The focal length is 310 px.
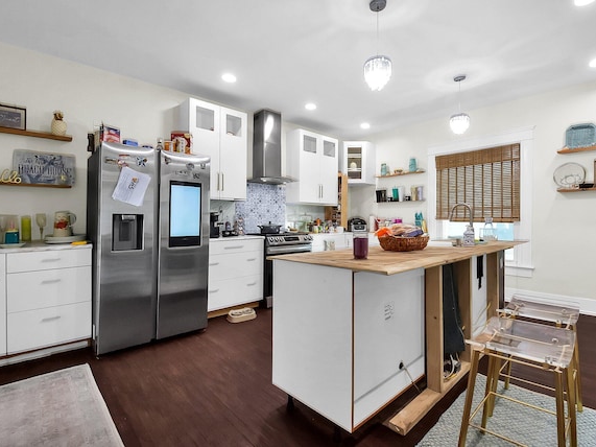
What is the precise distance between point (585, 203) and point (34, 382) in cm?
554

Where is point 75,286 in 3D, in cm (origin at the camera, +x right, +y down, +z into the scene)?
(-191, 54, 273)

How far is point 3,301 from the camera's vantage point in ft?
7.99

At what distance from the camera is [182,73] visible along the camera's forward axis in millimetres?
3445

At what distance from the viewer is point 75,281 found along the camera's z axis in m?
2.72

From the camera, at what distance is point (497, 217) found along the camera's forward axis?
13.6ft

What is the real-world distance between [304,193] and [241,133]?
134 centimetres

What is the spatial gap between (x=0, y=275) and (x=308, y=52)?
10.4ft

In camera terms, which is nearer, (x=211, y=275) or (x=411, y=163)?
(x=211, y=275)

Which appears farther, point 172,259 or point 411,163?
point 411,163

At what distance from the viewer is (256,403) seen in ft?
6.27

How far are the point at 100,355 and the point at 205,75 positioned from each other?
2.96m

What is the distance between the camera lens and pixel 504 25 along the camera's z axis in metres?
2.47

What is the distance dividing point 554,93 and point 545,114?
0.83 feet

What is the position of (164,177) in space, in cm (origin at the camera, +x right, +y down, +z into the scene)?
(-125, -44, 294)

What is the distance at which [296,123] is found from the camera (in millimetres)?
5162

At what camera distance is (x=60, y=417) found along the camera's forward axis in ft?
6.01

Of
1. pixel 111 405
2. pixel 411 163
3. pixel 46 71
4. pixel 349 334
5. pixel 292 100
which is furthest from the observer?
pixel 411 163

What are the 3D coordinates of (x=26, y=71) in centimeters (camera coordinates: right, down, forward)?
(-257, -144, 303)

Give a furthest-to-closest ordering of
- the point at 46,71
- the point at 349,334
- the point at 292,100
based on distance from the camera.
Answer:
the point at 292,100
the point at 46,71
the point at 349,334

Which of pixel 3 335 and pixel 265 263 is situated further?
pixel 265 263

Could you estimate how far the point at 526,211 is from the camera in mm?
3878

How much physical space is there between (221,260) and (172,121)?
186 cm
